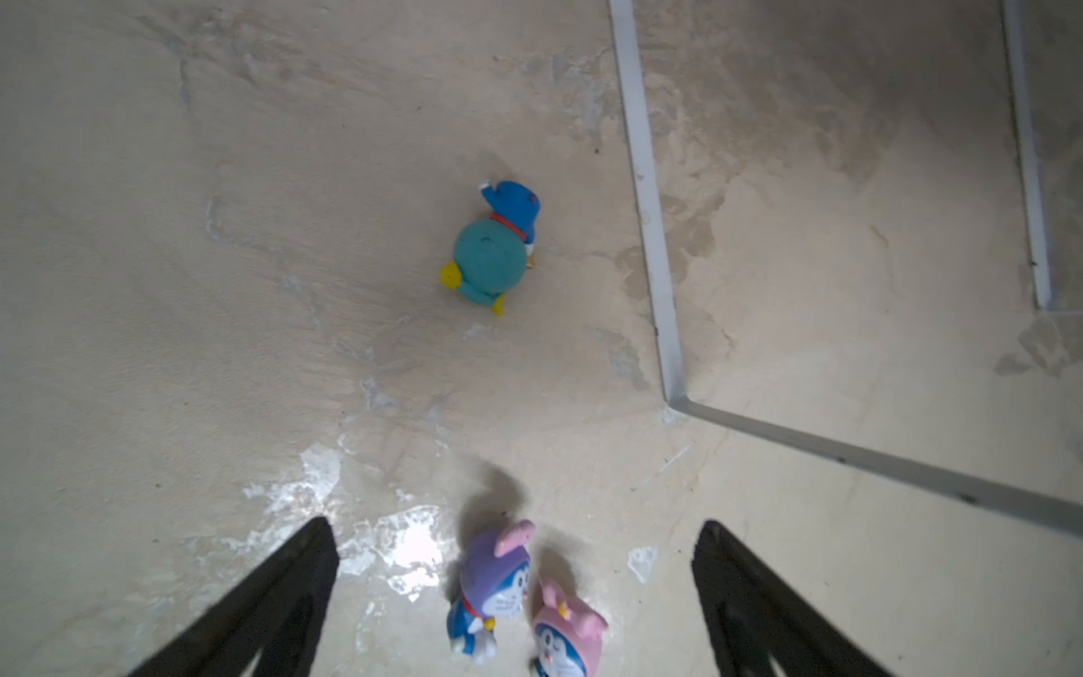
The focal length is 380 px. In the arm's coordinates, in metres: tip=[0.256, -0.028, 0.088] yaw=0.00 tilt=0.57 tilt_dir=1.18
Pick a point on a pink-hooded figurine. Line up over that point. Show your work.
Pink-hooded figurine: at (569, 626)
Going straight down, the gripper lands at: (475, 460)
Offset right in the picture ~ 0.035 m
Offset up in the picture ~ -0.058 m
Picture right, in the arm's axes = (cos(yaw), sin(yaw)) = (cos(0.00), sin(0.00)) = (1.000, 0.000)
Picture up, in the arm's axes = (-sin(yaw), cos(yaw)) = (0.000, 1.000)
Move = offset right * picture right + offset up * picture up = 0.035 * (1.000, 0.000) + (-0.058) * (0.000, 1.000) = (0.035, -0.058) m
Goal = tip + move = (0.256, -0.028) + (0.035, -0.058) = (0.291, -0.086) m
Distance to move = sqrt(0.035**2 + (-0.058)**2) = 0.068 m
Lined up before the move (within 0.02 m)? 0.068 >= 0.02, so no
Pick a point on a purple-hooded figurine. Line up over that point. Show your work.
Purple-hooded figurine: at (494, 579)
Going straight down, the gripper lands at: (475, 460)
Offset right in the picture ~ 0.003 m
Offset up in the picture ~ -0.034 m
Picture right, in the arm's axes = (cos(yaw), sin(yaw)) = (cos(0.00), sin(0.00)) = (1.000, 0.000)
Picture up, in the arm's axes = (-sin(yaw), cos(yaw)) = (0.000, 1.000)
Move = offset right * picture right + offset up * picture up = 0.003 * (1.000, 0.000) + (-0.034) * (0.000, 1.000) = (0.003, -0.034) m
Goal = tip + move = (0.256, -0.028) + (0.003, -0.034) = (0.259, -0.062) m
Distance to move = sqrt(0.003**2 + (-0.034)**2) = 0.034 m
Lined up before the move (within 0.02 m)? 0.034 >= 0.02, so no
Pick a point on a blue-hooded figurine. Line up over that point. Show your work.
Blue-hooded figurine: at (494, 245)
Going straight down, the gripper lands at: (475, 460)
Offset right in the picture ~ 0.003 m
Offset up in the picture ~ 0.084 m
Picture right, in the arm's axes = (cos(yaw), sin(yaw)) = (cos(0.00), sin(0.00)) = (1.000, 0.000)
Picture up, in the arm's axes = (-sin(yaw), cos(yaw)) = (0.000, 1.000)
Move = offset right * picture right + offset up * picture up = 0.003 * (1.000, 0.000) + 0.084 * (0.000, 1.000) = (0.003, 0.084) m
Goal = tip + move = (0.256, -0.028) + (0.003, 0.084) = (0.259, 0.056) m
Distance to move = sqrt(0.003**2 + 0.084**2) = 0.084 m
Lined up before the move (within 0.02 m)? 0.084 >= 0.02, so no
